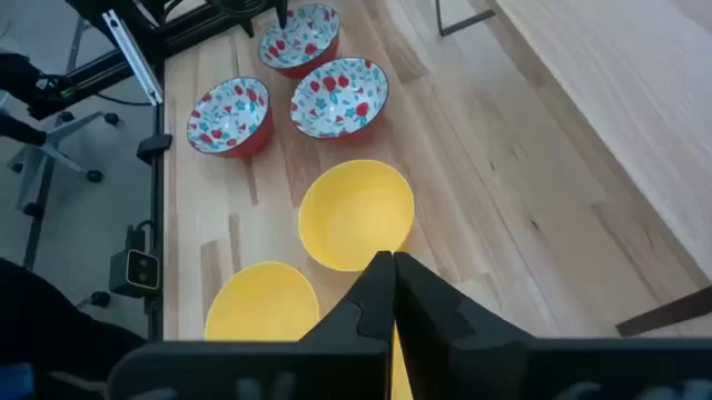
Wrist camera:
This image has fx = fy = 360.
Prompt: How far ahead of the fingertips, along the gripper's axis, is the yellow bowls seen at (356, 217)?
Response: Looks like 0.274m.

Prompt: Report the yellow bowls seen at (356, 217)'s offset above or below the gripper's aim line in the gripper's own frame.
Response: Move 0.101m down.

